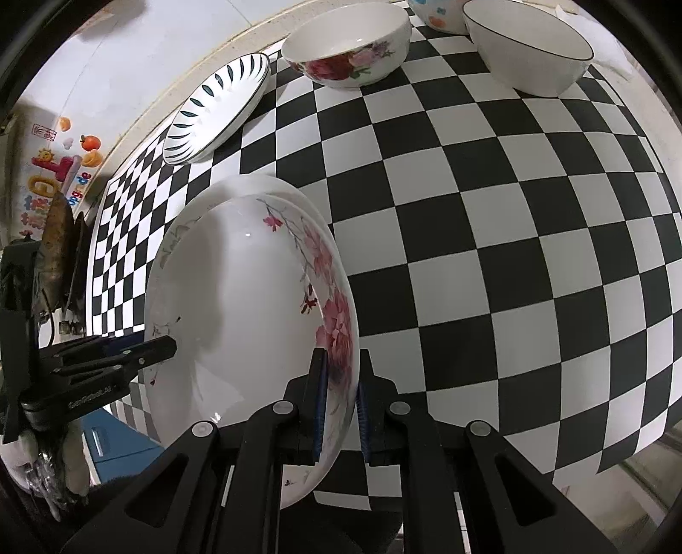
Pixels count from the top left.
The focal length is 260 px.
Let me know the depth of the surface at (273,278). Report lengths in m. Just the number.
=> 0.153
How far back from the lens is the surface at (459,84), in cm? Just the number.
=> 14.2
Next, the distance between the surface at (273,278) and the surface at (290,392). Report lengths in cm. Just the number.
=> 8.3
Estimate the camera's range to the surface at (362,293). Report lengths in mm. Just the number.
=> 154
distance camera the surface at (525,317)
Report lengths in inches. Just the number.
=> 4.6
